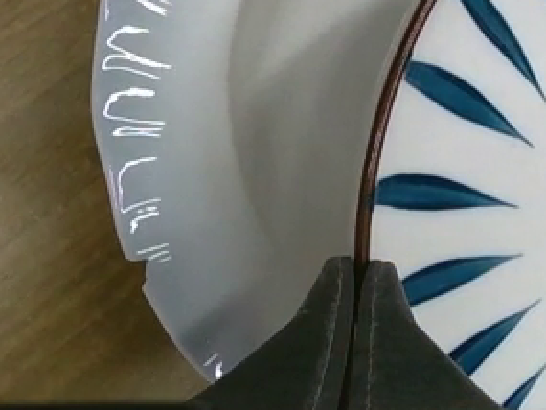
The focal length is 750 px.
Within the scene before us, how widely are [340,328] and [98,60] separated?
0.09m

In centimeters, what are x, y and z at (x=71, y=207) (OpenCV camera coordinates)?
(-5.2, 0.1, 21.0)

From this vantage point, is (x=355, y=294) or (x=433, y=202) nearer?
(x=355, y=294)

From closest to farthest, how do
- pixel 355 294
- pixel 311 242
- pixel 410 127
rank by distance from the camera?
pixel 355 294 < pixel 410 127 < pixel 311 242

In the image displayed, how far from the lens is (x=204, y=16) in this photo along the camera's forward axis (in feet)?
0.57

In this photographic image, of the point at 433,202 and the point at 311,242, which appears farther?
the point at 311,242

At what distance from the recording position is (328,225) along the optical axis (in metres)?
0.21

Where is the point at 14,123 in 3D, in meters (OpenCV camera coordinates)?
(-0.066, -0.021, 0.206)

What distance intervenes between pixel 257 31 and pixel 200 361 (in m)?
0.08

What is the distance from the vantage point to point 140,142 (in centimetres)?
16.8

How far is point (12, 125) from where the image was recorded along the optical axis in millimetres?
206

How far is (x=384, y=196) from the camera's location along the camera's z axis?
0.16m

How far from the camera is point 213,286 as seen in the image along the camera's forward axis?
173 mm

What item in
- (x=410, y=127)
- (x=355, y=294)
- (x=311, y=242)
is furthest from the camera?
(x=311, y=242)

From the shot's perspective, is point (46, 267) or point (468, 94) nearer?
point (468, 94)

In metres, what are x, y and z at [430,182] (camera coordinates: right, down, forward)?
(0.035, -0.005, 0.162)

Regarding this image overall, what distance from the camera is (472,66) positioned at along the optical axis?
0.535ft

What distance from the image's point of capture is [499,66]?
16.7cm

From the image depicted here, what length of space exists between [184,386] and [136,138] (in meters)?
0.08

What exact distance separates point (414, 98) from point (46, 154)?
103 mm

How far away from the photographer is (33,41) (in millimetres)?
206

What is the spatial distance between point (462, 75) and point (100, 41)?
0.08 metres

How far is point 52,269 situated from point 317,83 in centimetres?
8.6
